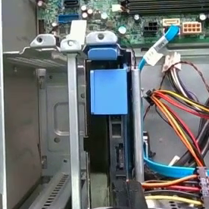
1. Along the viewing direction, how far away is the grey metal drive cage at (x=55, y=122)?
33.5 centimeters.
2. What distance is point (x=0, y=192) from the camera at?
17.2 centimeters.
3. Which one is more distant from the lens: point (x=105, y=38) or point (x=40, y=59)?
Point (x=40, y=59).
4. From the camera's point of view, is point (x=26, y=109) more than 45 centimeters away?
No.
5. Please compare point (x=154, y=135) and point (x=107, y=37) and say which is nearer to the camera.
Point (x=107, y=37).
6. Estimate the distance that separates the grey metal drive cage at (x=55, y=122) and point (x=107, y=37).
18.3 centimeters.
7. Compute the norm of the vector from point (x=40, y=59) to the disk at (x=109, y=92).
7.4 centimeters.
